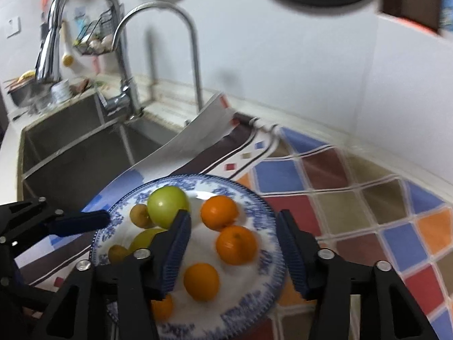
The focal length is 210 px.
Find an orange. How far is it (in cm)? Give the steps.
Location: (237, 241)
Edges: (215, 245), (257, 245)
Size in pixels = 257 - 215 = 42 px
Physical size: about 3.9 cm
Depth = focal length * physical size / size in pixels = 210 * 3.9 / 42 = 19.5 cm
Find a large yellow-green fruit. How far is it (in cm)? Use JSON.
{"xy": [165, 200], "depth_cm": 20.5}
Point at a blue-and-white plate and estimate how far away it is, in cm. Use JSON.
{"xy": [250, 288], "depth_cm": 16.6}
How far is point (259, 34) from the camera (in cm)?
29.1
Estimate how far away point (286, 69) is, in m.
0.296
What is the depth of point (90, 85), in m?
0.759
